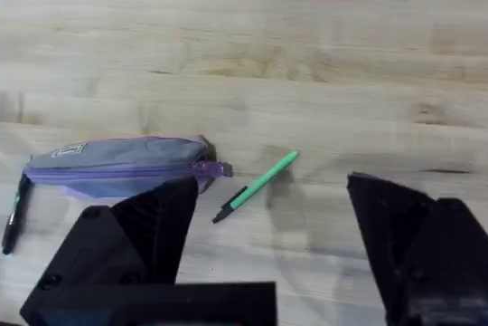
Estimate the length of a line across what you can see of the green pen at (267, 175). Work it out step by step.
Real span ≈ 14.6 cm
Endpoints: (212, 220), (297, 151)
Span in the image = sqrt((297 - 212)^2 + (220 - 151)^2) = 109 px
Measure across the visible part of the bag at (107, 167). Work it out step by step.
Real span ≈ 22.1 cm
Endpoints: (25, 173), (215, 161)
Span in the image = sqrt((215 - 25)^2 + (173 - 161)^2) = 190 px
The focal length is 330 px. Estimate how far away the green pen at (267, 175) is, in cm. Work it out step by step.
Depth = focal length * real span / span in the image = 330 * 14.6 / 109 = 44.2 cm
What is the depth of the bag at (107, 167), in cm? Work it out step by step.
Depth = focal length * real span / span in the image = 330 * 22.1 / 190 = 38.4 cm
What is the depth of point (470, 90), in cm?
41.6
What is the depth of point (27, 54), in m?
0.499
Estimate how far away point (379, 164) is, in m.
0.425
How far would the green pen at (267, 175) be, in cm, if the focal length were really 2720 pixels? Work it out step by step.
Depth = focal length * real span / span in the image = 2720 * 14.6 / 109 = 364.3 cm
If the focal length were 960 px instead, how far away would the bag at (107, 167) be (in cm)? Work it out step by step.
Depth = focal length * real span / span in the image = 960 * 22.1 / 190 = 111.7 cm
